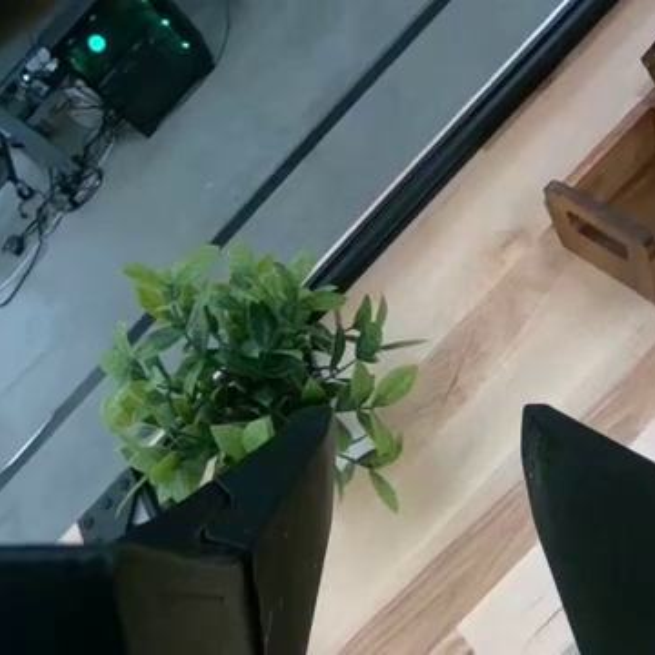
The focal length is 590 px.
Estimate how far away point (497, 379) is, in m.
0.361
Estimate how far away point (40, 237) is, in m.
2.721
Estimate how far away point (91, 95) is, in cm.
250.2
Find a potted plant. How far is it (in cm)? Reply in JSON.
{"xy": [239, 372], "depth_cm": 30.2}
